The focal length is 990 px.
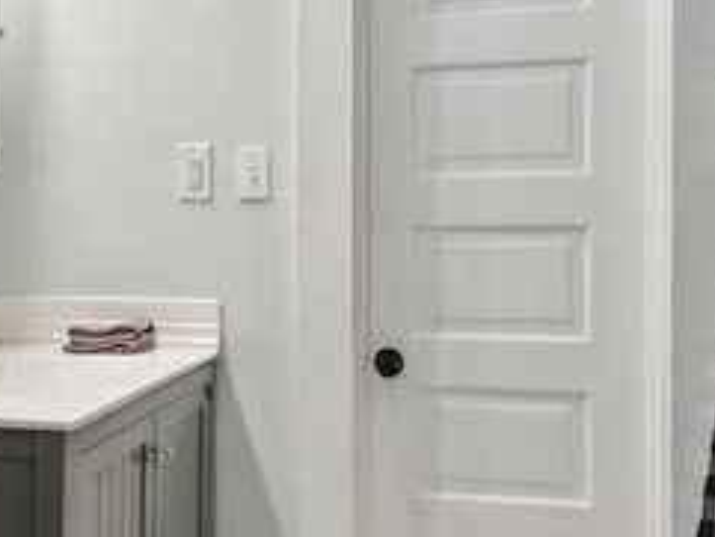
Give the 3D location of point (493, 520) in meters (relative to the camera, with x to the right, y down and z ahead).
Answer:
(0.28, 0.54, 2.20)

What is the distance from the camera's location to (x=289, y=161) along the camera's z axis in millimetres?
2133

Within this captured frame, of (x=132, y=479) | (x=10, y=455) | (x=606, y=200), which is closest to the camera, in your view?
(x=10, y=455)

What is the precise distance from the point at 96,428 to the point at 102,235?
2.57 ft

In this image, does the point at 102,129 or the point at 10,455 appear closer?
the point at 10,455

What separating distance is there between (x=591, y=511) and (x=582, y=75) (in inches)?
35.9

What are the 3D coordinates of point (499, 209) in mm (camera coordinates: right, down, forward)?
(293, -129, 2137)

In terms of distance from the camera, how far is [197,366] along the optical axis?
6.62ft

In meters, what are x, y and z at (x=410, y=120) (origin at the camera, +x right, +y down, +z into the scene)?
(0.11, -0.32, 2.16)

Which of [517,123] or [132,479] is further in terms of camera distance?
[517,123]

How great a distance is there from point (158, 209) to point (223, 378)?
0.40 meters

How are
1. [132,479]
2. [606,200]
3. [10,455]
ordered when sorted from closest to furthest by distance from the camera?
[10,455] → [132,479] → [606,200]

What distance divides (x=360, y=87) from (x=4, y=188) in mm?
852

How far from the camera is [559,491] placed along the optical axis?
2179mm

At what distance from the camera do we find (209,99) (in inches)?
84.7

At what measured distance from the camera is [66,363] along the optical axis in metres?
1.99

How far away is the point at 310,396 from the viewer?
6.96 ft

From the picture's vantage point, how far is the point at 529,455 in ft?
7.14

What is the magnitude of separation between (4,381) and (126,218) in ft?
1.49

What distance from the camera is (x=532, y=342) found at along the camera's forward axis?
215 cm

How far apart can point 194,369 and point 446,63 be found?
2.76ft

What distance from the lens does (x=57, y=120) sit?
86.2 inches
